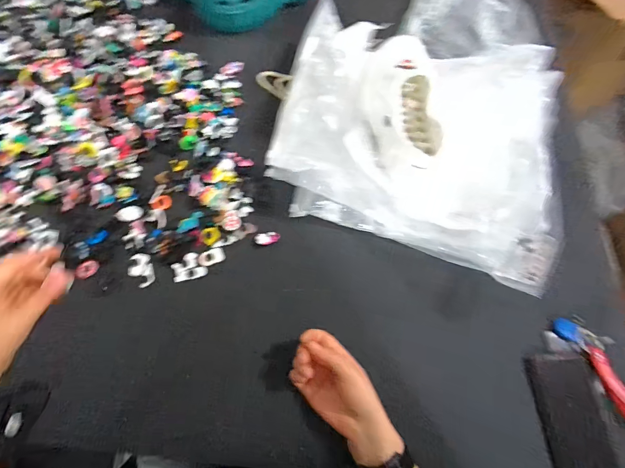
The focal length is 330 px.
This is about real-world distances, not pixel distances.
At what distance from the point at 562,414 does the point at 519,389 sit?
4.9 centimetres

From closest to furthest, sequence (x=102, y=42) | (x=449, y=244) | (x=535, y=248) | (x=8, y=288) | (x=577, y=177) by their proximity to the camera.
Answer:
(x=8, y=288) < (x=535, y=248) < (x=449, y=244) < (x=102, y=42) < (x=577, y=177)

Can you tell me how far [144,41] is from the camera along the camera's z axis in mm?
598

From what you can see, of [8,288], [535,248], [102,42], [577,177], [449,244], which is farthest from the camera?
[577,177]

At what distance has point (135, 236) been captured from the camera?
46.1 centimetres

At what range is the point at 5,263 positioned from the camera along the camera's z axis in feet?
1.01

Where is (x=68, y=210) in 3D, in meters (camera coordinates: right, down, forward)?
(-0.370, -0.035, 0.475)

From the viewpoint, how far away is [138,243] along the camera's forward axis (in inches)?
18.23

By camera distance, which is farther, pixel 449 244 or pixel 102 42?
pixel 102 42

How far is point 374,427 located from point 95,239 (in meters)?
0.44

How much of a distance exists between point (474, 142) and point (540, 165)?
0.09 m

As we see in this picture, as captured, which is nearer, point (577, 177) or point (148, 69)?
point (148, 69)

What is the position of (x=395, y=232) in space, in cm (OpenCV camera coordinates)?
(11.9, -0.1, 50.4)

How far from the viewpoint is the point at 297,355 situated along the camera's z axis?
0.39 m

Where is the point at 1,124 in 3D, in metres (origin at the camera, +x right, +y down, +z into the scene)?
(-0.500, -0.175, 0.498)

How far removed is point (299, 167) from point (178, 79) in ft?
0.96

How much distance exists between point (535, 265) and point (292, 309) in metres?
0.33

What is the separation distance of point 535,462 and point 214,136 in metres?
0.63

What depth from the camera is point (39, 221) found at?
18.40 inches

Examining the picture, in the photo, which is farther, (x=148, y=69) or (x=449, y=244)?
(x=148, y=69)

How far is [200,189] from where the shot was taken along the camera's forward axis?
19.50 inches

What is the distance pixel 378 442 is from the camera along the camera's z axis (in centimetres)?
36.4

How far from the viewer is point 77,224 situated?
1.546 feet
